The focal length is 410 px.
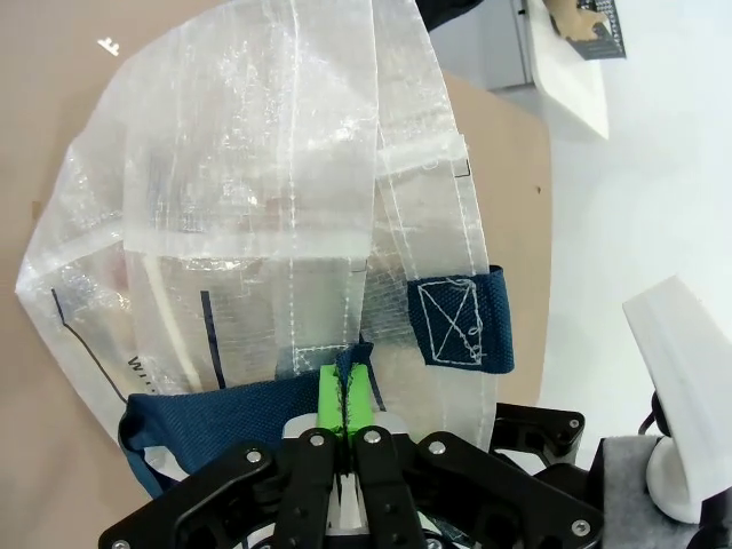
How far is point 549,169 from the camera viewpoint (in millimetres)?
743

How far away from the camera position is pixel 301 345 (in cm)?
16.2

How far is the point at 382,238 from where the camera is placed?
0.160 meters

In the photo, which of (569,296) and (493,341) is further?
(569,296)

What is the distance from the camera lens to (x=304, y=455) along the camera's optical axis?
0.335 feet

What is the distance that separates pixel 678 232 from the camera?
1003 millimetres

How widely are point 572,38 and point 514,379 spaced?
0.843 meters

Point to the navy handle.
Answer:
[217,418]

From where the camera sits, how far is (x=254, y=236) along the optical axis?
0.510ft

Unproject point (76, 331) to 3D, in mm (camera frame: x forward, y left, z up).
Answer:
(229, 202, -25)

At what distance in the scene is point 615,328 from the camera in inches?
45.83

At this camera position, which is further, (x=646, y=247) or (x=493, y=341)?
(x=646, y=247)

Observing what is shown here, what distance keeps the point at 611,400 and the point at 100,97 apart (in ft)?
4.763

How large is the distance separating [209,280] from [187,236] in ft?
0.069

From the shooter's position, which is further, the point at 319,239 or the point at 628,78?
the point at 628,78

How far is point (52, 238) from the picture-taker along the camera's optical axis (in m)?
0.211

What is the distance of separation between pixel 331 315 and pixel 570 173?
52.11 inches

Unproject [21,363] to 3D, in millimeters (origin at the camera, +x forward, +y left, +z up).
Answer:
(217, 254, -50)
